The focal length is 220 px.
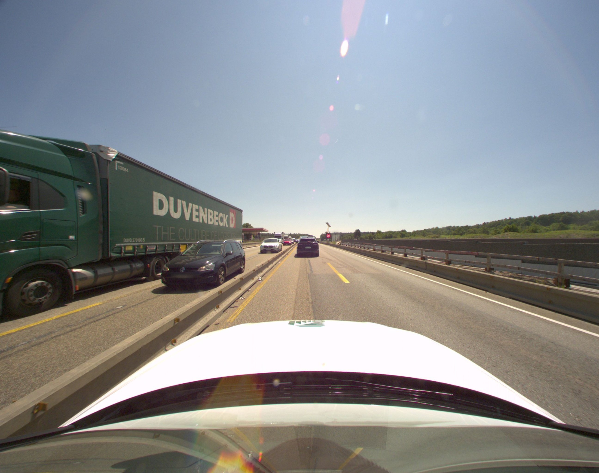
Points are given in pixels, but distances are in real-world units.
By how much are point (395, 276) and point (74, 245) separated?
31.9 ft

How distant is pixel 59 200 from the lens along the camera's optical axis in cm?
497

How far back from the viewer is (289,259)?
15.8 metres

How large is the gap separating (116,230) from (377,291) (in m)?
7.60

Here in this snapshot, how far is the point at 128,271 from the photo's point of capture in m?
7.10

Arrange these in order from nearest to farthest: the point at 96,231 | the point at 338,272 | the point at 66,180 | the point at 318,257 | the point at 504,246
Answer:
1. the point at 66,180
2. the point at 96,231
3. the point at 338,272
4. the point at 318,257
5. the point at 504,246

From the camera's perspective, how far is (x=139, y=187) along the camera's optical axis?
7.39 meters

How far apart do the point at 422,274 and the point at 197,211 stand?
35.9 ft

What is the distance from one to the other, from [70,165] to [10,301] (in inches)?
120

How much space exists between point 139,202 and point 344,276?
24.9ft

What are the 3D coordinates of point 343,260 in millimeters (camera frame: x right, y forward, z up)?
(2632, 14634, -1643)

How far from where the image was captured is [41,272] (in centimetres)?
465

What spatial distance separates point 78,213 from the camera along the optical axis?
545 centimetres

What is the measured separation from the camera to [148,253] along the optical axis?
778 centimetres

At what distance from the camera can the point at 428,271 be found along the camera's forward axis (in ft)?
32.2

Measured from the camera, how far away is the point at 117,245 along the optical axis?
6.52 metres

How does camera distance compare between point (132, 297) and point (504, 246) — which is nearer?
point (132, 297)

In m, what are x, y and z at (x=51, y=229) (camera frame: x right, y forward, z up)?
(-5.44, 4.84, 0.11)

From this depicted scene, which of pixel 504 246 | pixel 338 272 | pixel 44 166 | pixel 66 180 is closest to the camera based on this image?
pixel 44 166

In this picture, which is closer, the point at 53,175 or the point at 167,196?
the point at 53,175

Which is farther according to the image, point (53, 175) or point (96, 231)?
point (96, 231)

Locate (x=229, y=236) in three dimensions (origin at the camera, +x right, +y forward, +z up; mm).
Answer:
(-5412, 16242, -108)

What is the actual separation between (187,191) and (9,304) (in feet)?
23.1
